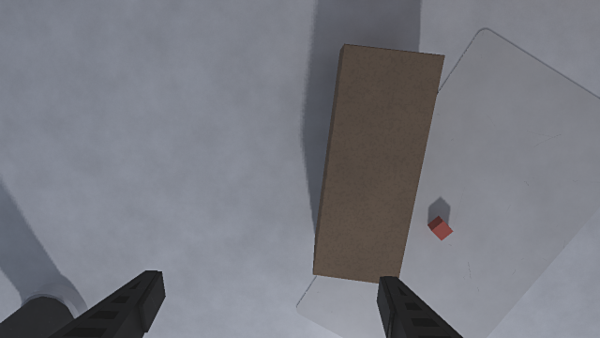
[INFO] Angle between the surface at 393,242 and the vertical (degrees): 90
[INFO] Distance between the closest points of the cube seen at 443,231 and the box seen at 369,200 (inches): 1.9
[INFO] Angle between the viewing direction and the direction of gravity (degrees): 15
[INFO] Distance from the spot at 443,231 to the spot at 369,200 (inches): 5.6
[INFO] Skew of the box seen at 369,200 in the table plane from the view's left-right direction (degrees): 84
